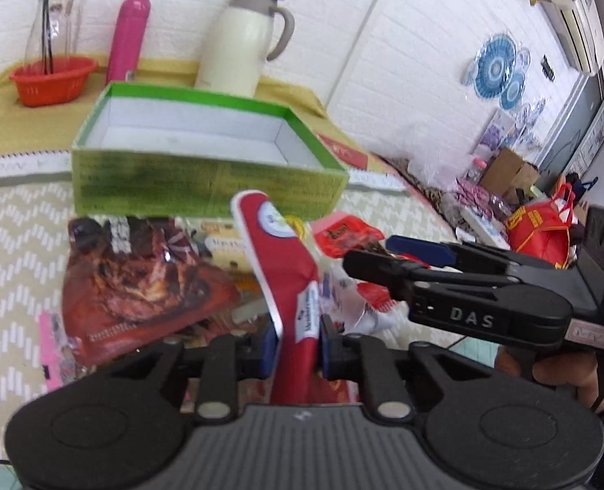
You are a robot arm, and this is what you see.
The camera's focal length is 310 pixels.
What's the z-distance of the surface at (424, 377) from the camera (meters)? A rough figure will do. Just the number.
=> 0.08
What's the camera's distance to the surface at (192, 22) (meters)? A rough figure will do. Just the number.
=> 0.50
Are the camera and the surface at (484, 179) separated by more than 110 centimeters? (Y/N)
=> Y
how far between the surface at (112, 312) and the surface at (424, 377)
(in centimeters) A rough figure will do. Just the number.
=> 16
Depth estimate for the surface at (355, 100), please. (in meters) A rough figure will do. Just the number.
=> 0.82
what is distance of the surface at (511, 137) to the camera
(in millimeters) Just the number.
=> 1295
